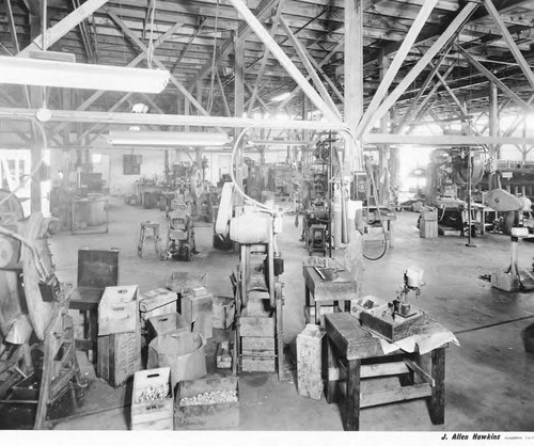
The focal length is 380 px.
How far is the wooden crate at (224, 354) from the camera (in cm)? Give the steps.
Edge pixels: (224, 340), (223, 369)
Real size ≈ 32.4 cm
Size in the image = √((224 - 223)² + (369 - 340)²) = 29 px
Depth = focal length × real size / size in the image = 380 × 32.4 / 29 = 424.6 cm
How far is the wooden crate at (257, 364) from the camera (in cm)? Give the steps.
Edge pixels: (239, 364), (275, 364)
Real size ≈ 38.6 cm
Size in the image = 275 - 239 = 36 px
Depth = focal length × real size / size in the image = 380 × 38.6 / 36 = 407.4 cm
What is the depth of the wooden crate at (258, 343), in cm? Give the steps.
Edge pixels: (241, 343), (274, 343)
Real size ≈ 36.4 cm
Size in the image = 274 - 241 = 33 px
Depth = focal length × real size / size in the image = 380 × 36.4 / 33 = 419.2 cm
